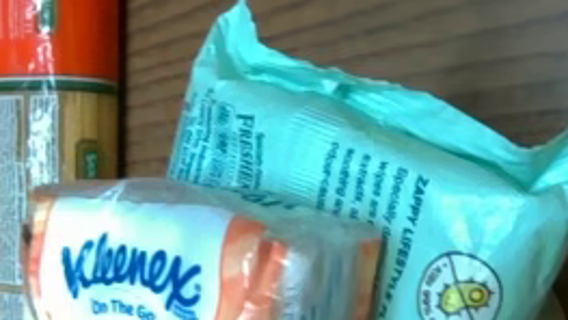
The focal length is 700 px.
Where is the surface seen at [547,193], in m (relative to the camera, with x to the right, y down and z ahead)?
(0.036, 0.005, 0.095)

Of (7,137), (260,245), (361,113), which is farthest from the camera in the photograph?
(7,137)

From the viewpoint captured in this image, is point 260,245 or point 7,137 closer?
point 260,245

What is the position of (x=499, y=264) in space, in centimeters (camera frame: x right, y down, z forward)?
(3.0, 1.4, 9.5)

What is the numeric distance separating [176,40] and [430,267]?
19.9 centimetres

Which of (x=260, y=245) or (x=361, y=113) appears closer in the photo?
(x=260, y=245)

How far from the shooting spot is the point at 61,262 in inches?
4.23

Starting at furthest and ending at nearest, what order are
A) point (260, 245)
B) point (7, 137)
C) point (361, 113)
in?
1. point (7, 137)
2. point (361, 113)
3. point (260, 245)

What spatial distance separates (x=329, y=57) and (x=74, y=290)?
150mm

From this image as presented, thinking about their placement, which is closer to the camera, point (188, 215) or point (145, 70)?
point (188, 215)

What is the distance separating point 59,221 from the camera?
0.109 metres

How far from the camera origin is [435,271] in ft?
0.322

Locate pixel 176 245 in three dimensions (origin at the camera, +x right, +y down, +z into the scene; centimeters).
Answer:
(-1.5, 1.2, 9.6)

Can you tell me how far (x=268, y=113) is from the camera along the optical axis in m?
0.116

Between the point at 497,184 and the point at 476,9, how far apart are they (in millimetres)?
126

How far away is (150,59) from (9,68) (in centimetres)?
5.3

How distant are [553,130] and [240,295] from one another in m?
0.135

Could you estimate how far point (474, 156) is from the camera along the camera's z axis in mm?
105

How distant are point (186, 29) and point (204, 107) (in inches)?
6.10

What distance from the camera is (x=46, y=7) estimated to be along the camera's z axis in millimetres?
271

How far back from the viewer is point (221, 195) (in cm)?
10.7

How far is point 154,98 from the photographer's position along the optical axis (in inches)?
11.13

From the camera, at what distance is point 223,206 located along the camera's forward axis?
0.099 meters
